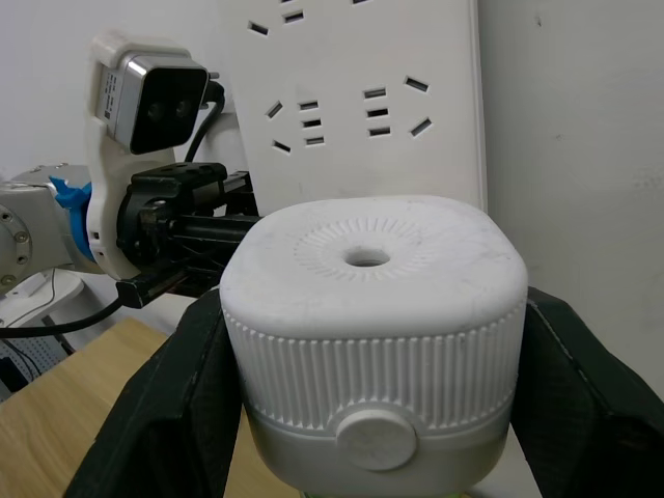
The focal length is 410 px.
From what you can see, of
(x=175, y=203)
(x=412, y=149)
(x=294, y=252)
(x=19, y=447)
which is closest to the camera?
(x=294, y=252)

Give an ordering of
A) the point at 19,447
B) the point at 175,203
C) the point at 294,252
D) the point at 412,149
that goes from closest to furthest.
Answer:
the point at 294,252
the point at 412,149
the point at 175,203
the point at 19,447

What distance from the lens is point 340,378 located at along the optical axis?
6.4 cm

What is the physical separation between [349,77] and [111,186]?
4.78 inches

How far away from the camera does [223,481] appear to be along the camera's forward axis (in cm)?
7.1

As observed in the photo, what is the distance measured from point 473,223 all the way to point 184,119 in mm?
152

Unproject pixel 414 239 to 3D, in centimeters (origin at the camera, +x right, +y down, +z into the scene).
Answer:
(1.8, -0.2, 8.5)

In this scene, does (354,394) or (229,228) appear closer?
(354,394)

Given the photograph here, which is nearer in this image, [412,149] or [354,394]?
[354,394]

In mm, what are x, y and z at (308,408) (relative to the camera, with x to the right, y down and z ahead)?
(-4, 27, 67)

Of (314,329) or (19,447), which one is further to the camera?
(19,447)

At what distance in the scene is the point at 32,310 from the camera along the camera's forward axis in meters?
0.78

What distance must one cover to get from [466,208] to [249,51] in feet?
0.28

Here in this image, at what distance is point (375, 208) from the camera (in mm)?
100

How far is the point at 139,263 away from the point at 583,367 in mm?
180

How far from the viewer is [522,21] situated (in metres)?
0.15

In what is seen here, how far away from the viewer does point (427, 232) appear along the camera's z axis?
8.7 cm

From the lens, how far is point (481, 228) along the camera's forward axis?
3.36 inches

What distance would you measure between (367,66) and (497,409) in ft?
0.32

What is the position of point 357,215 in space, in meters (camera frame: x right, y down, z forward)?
(0.006, -0.008, 0.098)

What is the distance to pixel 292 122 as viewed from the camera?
13.6 cm

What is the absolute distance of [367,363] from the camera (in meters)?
0.06

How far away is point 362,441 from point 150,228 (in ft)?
0.46
